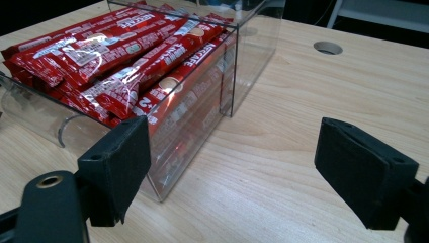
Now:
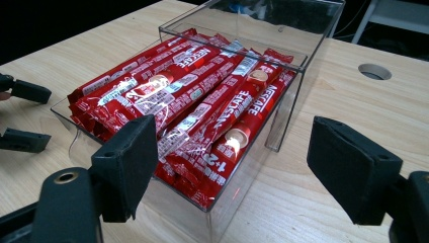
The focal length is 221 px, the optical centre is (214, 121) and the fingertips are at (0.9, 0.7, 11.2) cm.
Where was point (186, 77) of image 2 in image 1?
[125, 34]
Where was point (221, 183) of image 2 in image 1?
[152, 123]
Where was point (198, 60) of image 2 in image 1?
[141, 23]
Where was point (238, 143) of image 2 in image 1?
[171, 88]
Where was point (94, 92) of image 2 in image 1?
[31, 48]
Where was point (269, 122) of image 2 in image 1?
[214, 81]
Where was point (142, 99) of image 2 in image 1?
[75, 50]
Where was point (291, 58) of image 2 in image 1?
[231, 20]
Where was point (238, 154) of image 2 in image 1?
[172, 99]
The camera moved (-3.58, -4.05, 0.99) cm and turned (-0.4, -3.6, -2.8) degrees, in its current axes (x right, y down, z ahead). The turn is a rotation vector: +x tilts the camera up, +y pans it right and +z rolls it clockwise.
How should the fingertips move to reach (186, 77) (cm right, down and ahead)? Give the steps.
In image 1: (125, 34)
Lens distortion: small
With the camera's turn undone = (125, 34) rotated by (0.4, 3.6, 2.8) degrees = (145, 30)
Disparity in y = 30 - 77 = -47 px
Pixels from centre = 30 - 121 = -91 px
Depth = (focal length * move down - pixels from centre * move ahead) / disparity = (221 * (-4.05) - (-91) * 0.99) / (-47) = (-895.05 - (-90.09)) / (-47) = -804.96 / (-47) = 17.1 cm
Right of the camera = (x - centre x) * depth / focal length = (186 - 214) * 17.1 / 221 = -2.2 cm
Down from the camera = (y - centre y) * depth / focal length = (77 - 121) * 17.1 / 221 = -3.4 cm
From the fingertips = (right, down, depth) - fingertips = (-2.2, -3.4, 17.1) - (0.9, 0.7, 11.2) = (-3.1, -4.1, 5.9) cm
Between the fingers? no
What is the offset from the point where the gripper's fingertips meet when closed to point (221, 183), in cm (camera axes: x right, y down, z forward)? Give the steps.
In image 1: (152, 123)
Lens distortion: small
With the camera's turn undone = (152, 123) rotated by (0.4, 3.6, 2.8) degrees = (167, 119)
Disparity in y = 119 - 183 = -64 px
Pixels from centre = 119 - 121 = -2 px
Depth = (focal length * move down - pixels from centre * move ahead) / disparity = (221 * (-4.05) - (-2) * 0.99) / (-64) = (-895.05 - (-1.98)) / (-64) = -893.07 / (-64) = 14.0 cm
Right of the camera = (x - centre x) * depth / focal length = (221 - 214) * 14.0 / 221 = 0.4 cm
Down from the camera = (y - centre y) * depth / focal length = (183 - 121) * 14.0 / 221 = 3.9 cm
From the fingertips = (right, down, depth) - fingertips = (0.4, 3.9, 14.0) - (0.9, 0.7, 11.2) = (-0.5, 3.2, 2.8) cm
Between the fingers? no
